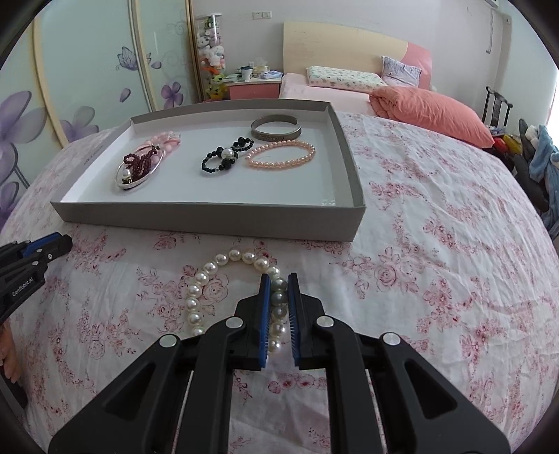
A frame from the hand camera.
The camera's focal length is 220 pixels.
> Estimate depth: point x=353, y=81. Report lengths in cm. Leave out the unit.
130.2
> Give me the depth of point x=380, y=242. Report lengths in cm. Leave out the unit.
14.6
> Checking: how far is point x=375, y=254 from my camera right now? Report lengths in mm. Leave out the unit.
140
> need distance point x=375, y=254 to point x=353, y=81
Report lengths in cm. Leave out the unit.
169.4
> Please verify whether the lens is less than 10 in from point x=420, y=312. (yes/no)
Yes.
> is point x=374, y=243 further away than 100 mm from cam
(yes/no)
Yes.
